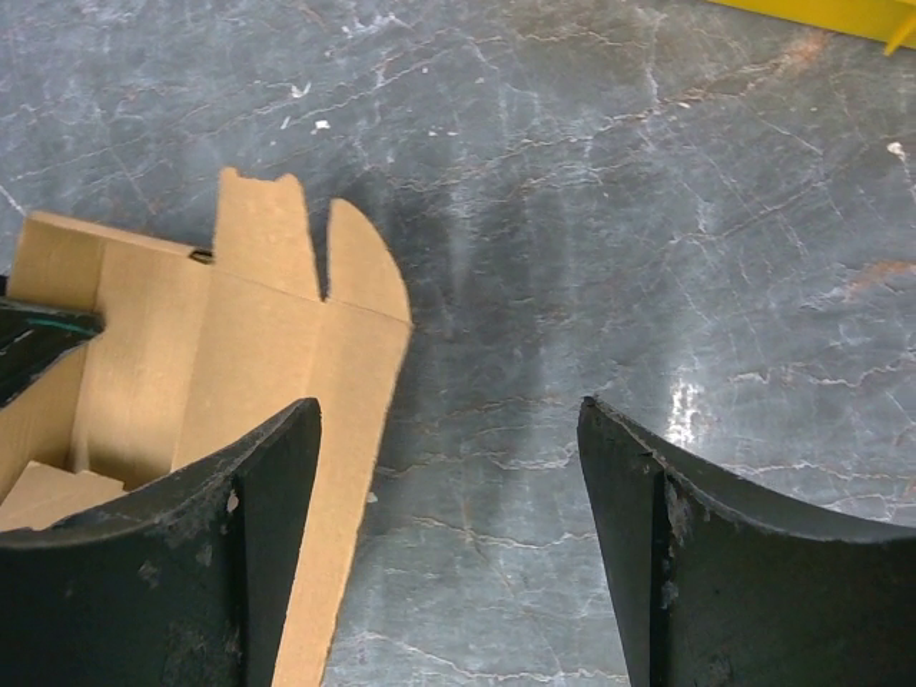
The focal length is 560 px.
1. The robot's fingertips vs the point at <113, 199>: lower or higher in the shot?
lower
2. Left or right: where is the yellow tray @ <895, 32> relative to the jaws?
right
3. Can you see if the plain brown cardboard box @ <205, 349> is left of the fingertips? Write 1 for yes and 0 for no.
1
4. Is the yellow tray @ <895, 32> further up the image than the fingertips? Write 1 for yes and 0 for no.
1
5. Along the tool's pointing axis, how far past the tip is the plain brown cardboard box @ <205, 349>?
about 8.6 cm
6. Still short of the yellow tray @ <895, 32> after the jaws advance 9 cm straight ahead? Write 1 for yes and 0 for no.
1
